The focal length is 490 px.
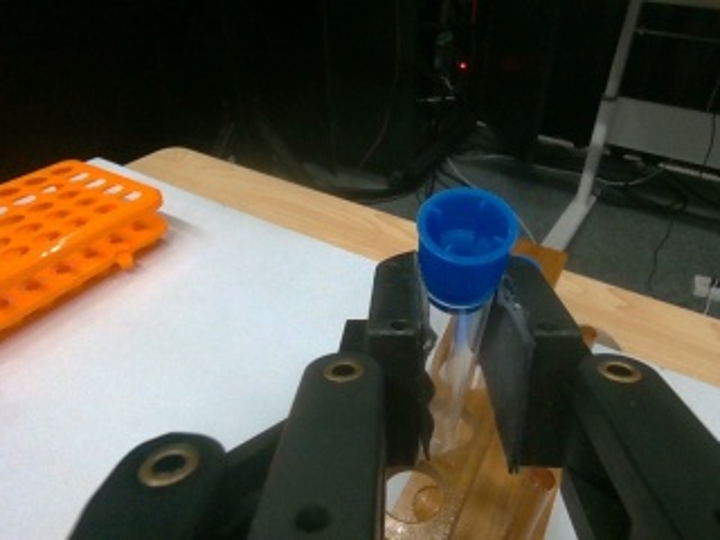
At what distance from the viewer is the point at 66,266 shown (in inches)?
15.01

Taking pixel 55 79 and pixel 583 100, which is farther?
pixel 583 100

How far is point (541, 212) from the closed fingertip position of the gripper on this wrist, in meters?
1.670

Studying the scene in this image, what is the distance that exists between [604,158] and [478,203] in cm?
210.9

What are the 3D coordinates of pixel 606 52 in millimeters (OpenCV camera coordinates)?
(910, -802, 1718)

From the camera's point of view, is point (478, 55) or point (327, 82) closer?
point (327, 82)

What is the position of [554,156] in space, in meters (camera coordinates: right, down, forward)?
(0.820, -0.477, 1.984)

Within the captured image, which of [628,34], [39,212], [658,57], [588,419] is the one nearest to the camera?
[588,419]

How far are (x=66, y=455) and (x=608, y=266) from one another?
143.9cm

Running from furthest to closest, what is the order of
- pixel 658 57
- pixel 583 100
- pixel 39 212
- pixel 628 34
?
1. pixel 583 100
2. pixel 658 57
3. pixel 628 34
4. pixel 39 212

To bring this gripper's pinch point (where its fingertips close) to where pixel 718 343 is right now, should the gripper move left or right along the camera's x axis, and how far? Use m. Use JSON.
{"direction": "right", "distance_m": 0.253}

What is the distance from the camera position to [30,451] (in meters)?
0.284

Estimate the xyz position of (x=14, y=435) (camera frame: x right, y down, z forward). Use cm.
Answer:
(-19.3, 9.3, 29.3)

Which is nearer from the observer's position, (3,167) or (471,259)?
(471,259)

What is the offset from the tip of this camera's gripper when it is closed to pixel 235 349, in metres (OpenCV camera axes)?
(-0.102, 0.047, 0.225)

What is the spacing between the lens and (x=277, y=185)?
55.8 cm

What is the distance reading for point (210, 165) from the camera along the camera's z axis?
601 millimetres

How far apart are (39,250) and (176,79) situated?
1.368 metres

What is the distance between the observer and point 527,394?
2.91 inches

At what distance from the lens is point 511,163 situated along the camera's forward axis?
1946mm

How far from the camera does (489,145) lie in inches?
81.42

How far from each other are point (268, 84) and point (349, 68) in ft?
0.856

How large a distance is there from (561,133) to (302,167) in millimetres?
1103

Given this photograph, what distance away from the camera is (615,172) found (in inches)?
71.06

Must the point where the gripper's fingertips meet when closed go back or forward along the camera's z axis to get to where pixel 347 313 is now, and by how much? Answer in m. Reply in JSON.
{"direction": "forward", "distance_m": 0.247}

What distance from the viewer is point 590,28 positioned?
5.532ft

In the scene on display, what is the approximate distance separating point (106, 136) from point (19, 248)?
3.753 ft
